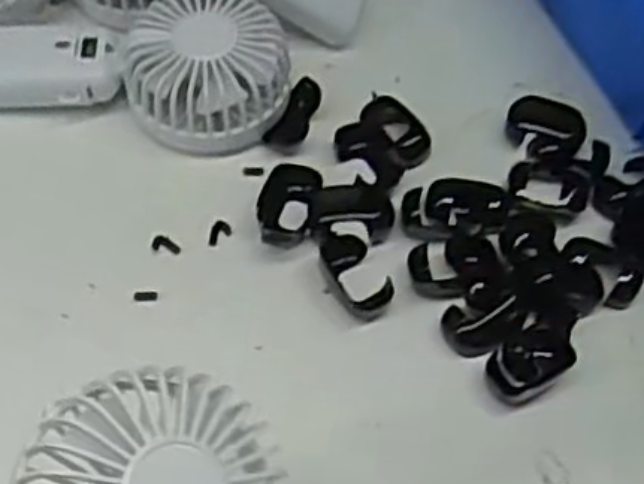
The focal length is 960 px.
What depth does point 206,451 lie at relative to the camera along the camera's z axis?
0.985ft

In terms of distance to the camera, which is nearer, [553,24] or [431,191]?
[431,191]

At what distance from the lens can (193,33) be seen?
49.8 centimetres

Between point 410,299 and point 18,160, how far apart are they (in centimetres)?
21.6

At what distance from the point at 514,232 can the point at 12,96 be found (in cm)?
27.0

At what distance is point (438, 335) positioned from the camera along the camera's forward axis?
463 mm

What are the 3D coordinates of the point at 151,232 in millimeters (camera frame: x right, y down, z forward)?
(-86, -5, 486)

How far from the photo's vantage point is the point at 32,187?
0.495 metres

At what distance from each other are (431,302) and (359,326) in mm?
37

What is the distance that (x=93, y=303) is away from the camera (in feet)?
1.515

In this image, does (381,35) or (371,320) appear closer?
(371,320)

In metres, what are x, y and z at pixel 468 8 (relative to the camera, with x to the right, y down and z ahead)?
(0.091, -0.146, 0.608)

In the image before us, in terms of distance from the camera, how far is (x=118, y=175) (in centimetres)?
50.5

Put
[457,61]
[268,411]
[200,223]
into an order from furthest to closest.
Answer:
[457,61] → [200,223] → [268,411]

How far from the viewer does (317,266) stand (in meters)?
0.481

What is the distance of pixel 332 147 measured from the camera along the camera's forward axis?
518 mm

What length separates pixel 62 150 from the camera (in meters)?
0.513

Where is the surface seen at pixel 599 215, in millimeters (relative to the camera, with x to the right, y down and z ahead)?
(148, -14, 512)

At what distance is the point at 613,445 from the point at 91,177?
0.959 ft

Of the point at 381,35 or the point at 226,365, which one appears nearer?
the point at 226,365

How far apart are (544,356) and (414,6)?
0.842ft

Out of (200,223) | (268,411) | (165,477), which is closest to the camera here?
(165,477)

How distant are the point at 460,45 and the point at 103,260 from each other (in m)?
0.256
